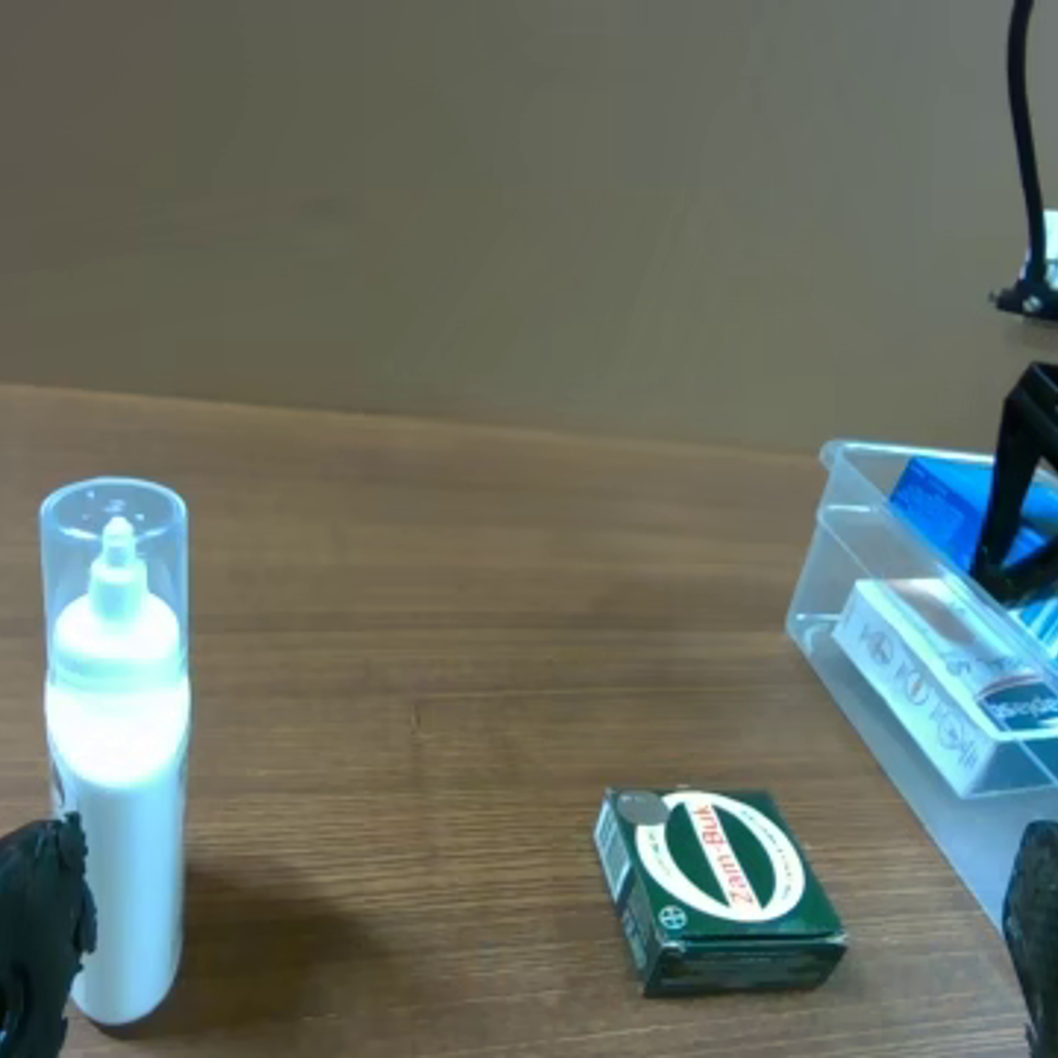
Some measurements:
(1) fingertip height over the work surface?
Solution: 17.7 centimeters
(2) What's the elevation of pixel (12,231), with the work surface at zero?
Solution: 9.0 centimeters
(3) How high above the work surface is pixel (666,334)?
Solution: 7.8 centimeters
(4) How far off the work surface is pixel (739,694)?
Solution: 0.0 centimeters
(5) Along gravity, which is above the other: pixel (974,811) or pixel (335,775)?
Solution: pixel (974,811)
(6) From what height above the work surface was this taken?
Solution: 25.1 centimeters
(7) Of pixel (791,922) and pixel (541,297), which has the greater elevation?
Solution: pixel (541,297)
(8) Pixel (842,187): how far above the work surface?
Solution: 18.9 centimeters
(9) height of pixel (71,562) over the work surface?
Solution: 13.5 centimeters
